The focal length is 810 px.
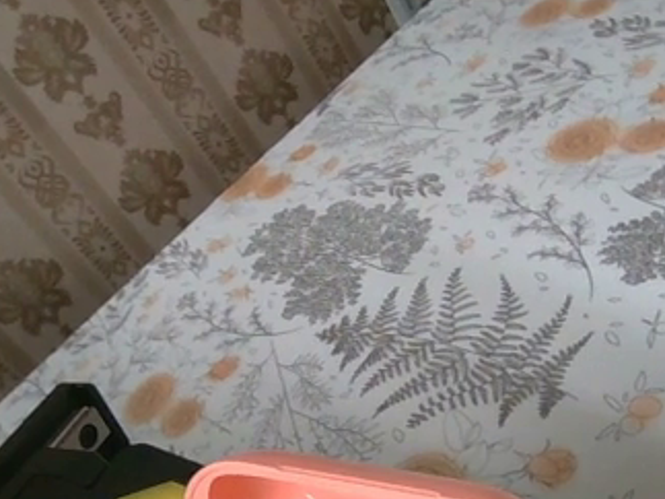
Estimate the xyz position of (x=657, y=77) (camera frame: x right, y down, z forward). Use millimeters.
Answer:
(193, -102, 490)

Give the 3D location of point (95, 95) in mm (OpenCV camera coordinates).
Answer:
(-197, -127, 662)

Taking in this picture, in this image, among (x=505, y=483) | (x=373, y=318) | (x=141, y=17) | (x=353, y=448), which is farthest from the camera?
(x=141, y=17)

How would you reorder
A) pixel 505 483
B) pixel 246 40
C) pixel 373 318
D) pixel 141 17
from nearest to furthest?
pixel 505 483 → pixel 373 318 → pixel 141 17 → pixel 246 40

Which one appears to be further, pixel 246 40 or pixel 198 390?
pixel 246 40

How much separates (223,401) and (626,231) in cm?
23.8

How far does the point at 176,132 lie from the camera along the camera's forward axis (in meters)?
0.709

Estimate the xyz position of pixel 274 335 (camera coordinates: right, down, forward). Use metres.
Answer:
(-0.035, 0.052, 0.488)

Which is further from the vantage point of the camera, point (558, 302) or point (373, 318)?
point (373, 318)

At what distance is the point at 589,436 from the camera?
331mm

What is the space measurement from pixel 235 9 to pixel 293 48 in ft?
0.227

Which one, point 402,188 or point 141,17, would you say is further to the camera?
point 141,17

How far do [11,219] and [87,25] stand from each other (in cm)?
16.8

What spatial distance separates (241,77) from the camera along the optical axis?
2.412ft

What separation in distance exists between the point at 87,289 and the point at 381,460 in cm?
40.1

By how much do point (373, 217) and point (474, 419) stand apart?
0.192 meters

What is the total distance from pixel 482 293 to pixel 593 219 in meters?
0.070

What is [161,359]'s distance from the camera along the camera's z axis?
527 millimetres

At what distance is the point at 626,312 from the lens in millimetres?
371

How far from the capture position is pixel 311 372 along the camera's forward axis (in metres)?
0.444

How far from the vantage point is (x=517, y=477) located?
0.333 metres

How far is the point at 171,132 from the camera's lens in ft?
2.318

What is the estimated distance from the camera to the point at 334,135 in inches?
25.37
